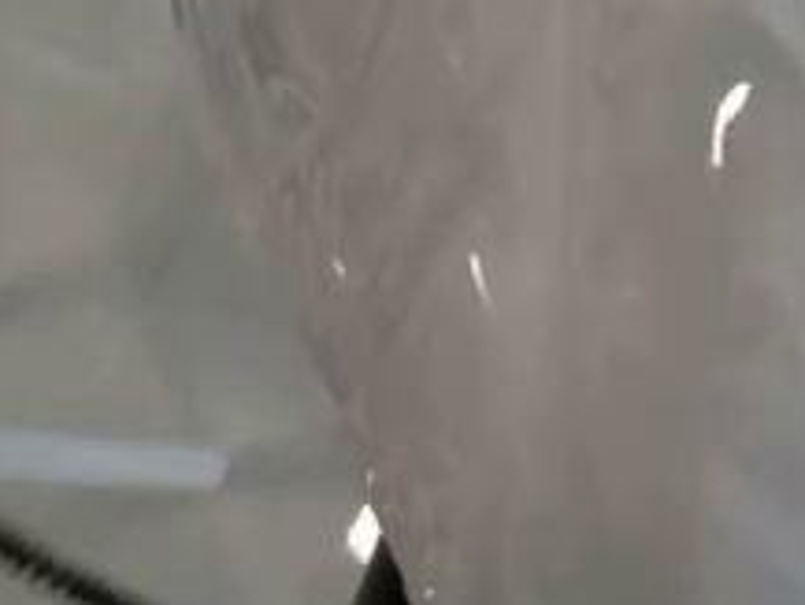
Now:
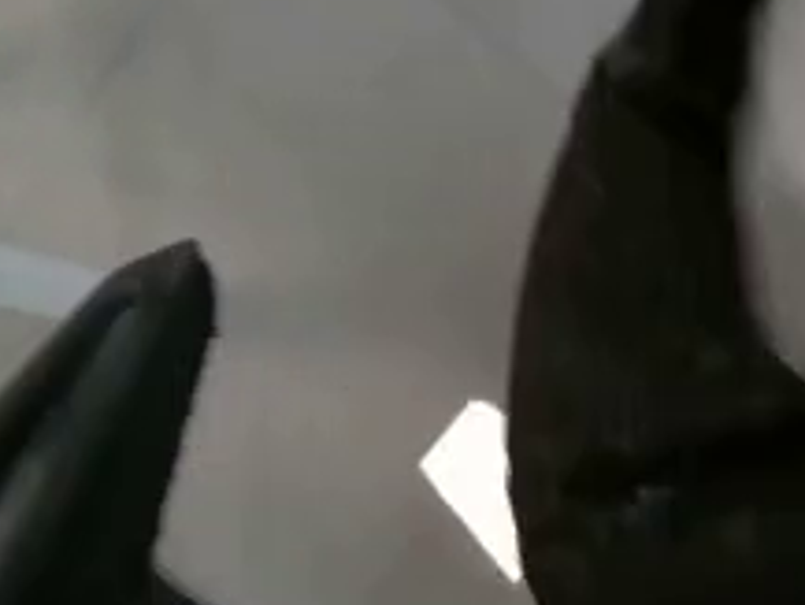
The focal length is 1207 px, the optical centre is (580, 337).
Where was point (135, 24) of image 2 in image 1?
[169, 251]
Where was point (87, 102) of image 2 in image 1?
[134, 314]
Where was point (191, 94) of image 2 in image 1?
[223, 309]
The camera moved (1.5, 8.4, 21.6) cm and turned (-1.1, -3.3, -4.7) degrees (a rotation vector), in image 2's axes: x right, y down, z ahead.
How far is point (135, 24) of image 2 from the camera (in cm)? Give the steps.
Match in image 1: (169, 251)
Lens distortion: small
With the camera's turn undone = (169, 251) rotated by (1.1, 3.3, 4.7) degrees = (254, 199)
Disparity in y = 199 - 24 = 175 px
Pixels from centre = 199 - 337 = -138 px
Depth = (focal length * move down - pixels from centre * move ahead) / disparity = (1207 * 8.4 - (-138) * 21.6) / 175 = (10138.8 - (-2980.8)) / 175 = 13119.6 / 175 = 75.0 cm
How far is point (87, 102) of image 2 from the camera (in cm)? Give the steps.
Match in image 1: (134, 314)
Lens distortion: small
With the camera's turn undone = (134, 314) rotated by (1.1, 3.3, 4.7) degrees = (215, 258)
Disparity in y = 258 - 102 = 156 px
Pixels from centre = 258 - 337 = -79 px
Depth = (focal length * move down - pixels from centre * move ahead) / disparity = (1207 * 8.4 - (-79) * 21.6) / 156 = (10138.8 - (-1706.4)) / 156 = 11845.2 / 156 = 75.9 cm
